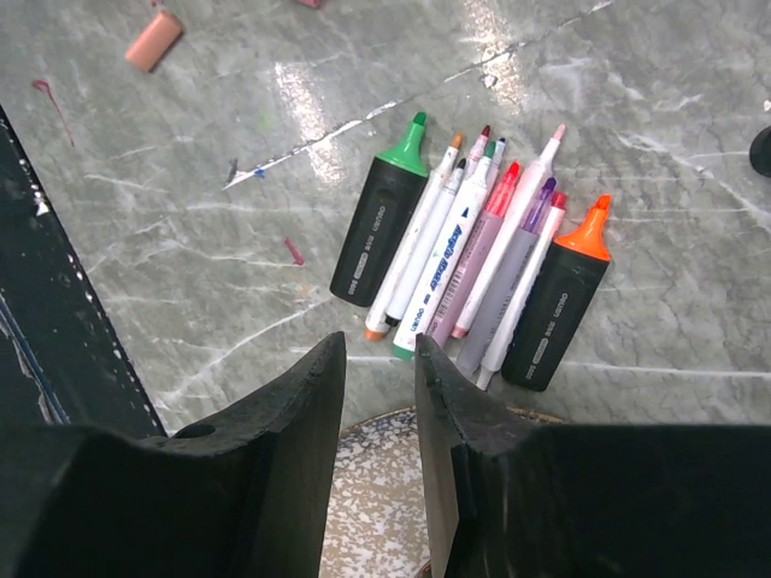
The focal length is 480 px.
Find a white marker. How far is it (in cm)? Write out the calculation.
Location: (448, 247)
Opposite edges: (400, 356), (493, 146)
Span in the image = √((493 − 400)² + (356 − 146)²) = 230 px
Actual span ≈ 11.0 cm
Depth = focal length × actual span / span in the image = 480 × 11.0 / 230 = 23.0 cm
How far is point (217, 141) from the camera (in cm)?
25.1
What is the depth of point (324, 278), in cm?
25.6
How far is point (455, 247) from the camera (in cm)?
22.2
